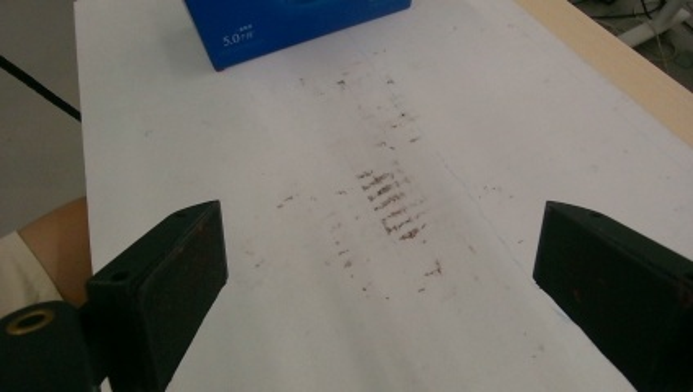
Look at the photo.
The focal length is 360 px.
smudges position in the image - x=393, y=203
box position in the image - x=295, y=20
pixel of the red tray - not visible
